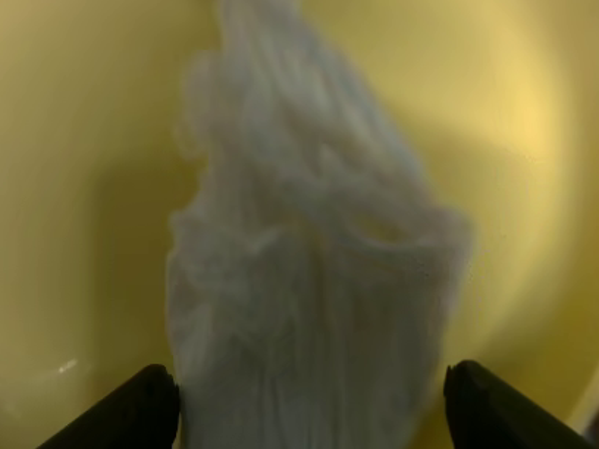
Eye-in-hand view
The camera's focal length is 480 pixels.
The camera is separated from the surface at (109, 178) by 4.5 inches.
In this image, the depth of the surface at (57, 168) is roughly 4.5 inches.
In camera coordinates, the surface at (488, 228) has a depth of 4.4 inches.
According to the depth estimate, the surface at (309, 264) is 4.1 inches from the camera.
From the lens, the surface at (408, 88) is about 4.5 inches away.
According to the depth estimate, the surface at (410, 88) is 4.5 inches from the camera.
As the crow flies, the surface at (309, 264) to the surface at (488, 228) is 1.7 inches.
